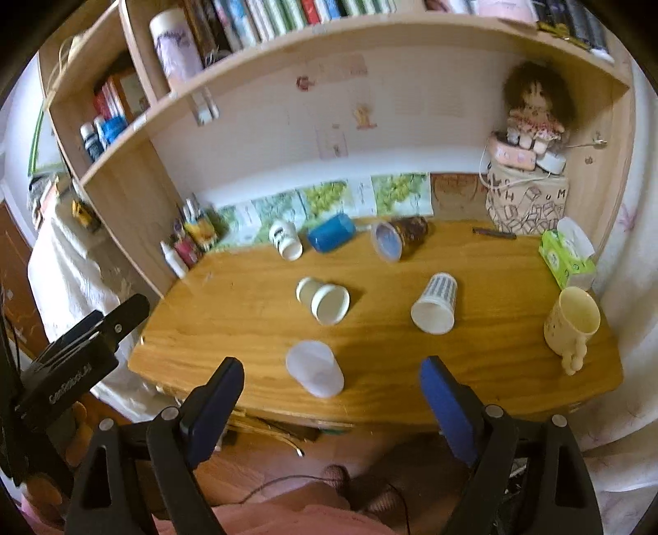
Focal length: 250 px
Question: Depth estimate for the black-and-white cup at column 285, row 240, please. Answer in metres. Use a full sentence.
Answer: In this image, the depth of the black-and-white cup at column 285, row 240 is roughly 0.592m.

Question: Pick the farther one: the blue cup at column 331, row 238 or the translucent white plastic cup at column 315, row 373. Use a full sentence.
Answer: Of the blue cup at column 331, row 238 and the translucent white plastic cup at column 315, row 373, the more distant from the viewpoint is the blue cup.

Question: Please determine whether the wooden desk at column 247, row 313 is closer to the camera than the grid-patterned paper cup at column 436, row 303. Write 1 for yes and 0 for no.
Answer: 0

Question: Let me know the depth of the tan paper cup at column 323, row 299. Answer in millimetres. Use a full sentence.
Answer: In camera coordinates, the tan paper cup at column 323, row 299 has a depth of 430mm.

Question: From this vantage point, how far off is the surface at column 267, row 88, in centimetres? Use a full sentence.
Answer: The depth of the surface at column 267, row 88 is 45.7cm.

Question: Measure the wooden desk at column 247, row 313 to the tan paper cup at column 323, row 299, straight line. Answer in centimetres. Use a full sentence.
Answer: A straight line from the wooden desk at column 247, row 313 to the tan paper cup at column 323, row 299 would be 20.5cm long.

